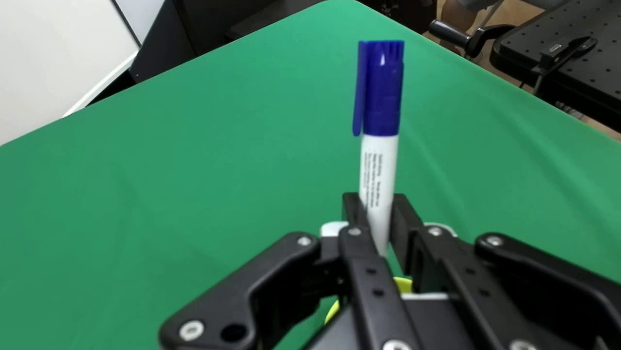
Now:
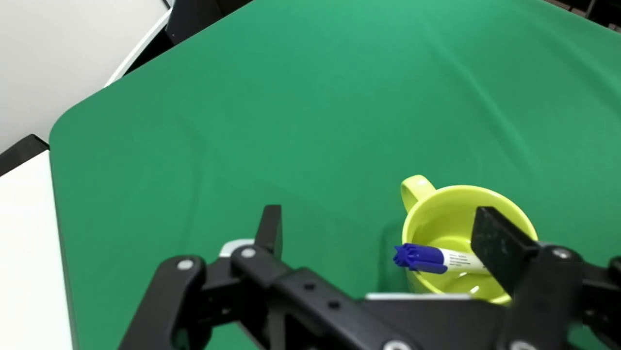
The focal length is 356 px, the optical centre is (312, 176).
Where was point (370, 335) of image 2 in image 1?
on the gripper
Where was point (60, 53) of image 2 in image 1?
[13, 84]
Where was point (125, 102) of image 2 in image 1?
[60, 145]
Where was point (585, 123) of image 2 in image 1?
[533, 202]
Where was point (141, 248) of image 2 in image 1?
[41, 319]
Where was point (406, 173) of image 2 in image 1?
hidden
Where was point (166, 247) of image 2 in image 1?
[70, 320]
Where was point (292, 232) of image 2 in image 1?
hidden
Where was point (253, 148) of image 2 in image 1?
[189, 206]
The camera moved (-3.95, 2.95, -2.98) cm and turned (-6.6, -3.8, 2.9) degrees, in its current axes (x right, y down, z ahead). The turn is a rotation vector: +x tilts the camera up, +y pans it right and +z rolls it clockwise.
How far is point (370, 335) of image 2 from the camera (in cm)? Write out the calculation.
In image 1: it moves with the camera, so can't triangulate
Depth ≈ 7.3 cm
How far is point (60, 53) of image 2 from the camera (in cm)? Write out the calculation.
In image 1: (13, 84)
Lens distortion: small
With the camera's turn undone = (13, 84) rotated by (6.6, 3.8, -2.9) degrees = (37, 60)
Shift in x = 37 - 60 = -23 px
Pixels from centre = 37 - 312 = -275 px
Depth = (focal length * move right - pixels from centre * move ahead) / shift = (356 * (-3.95) - (-275) * (-2.98)) / (-23) = (-1406.2 - 819.5) / (-23) = -2225.7 / (-23) = 96.8 cm
